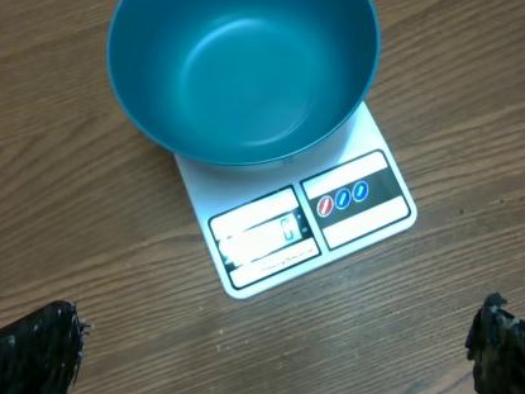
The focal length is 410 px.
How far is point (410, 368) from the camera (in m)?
0.286
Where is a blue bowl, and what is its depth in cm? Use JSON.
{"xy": [244, 36], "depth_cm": 31.7}
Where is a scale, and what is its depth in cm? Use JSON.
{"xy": [292, 212], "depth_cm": 30.0}
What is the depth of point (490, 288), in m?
0.300
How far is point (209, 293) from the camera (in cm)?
30.4
